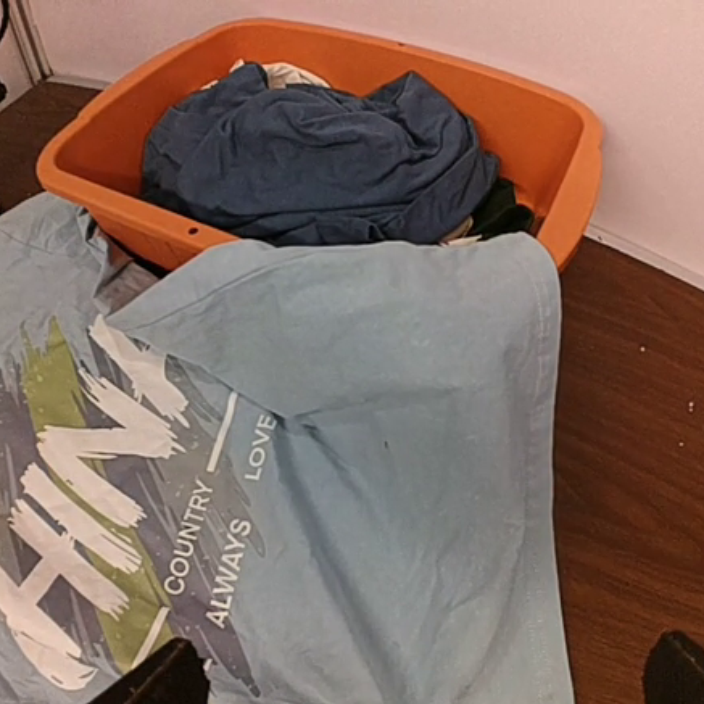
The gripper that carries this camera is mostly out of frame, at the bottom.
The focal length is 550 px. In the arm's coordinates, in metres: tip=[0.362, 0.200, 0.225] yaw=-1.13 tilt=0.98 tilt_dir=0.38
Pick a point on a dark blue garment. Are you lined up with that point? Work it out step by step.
Dark blue garment: at (297, 165)
Spot straight below the gripper: (395, 685)
Error right in the image ≈ -0.076 m
Error up in the image ≈ 0.332 m
Image right, in the arm's axes = (cos(yaw), sin(yaw)) = (cos(-1.13), sin(-1.13)) = (0.427, -0.904)
Image up, in the arm's axes = (-sin(yaw), cos(yaw)) = (0.904, 0.427)
Move = error right * image right + error up * image up = -0.076 * (0.427, -0.904) + 0.332 * (0.904, 0.427) = (0.268, 0.210) m
Goal = tip + move = (0.362, 0.200) + (0.268, 0.210) = (0.630, 0.410) m
Length of the move = sqrt(0.268^2 + 0.210^2) = 0.340 m
Lined up (within 0.02 m)? 0.340 >= 0.02, so no
